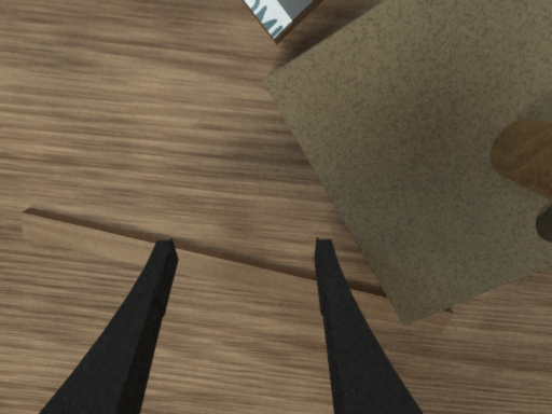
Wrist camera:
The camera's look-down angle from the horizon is 67°.
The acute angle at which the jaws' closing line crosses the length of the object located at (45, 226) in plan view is 15°.
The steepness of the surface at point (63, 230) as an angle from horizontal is 0°.
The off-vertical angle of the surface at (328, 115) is 90°.
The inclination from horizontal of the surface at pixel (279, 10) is 0°.
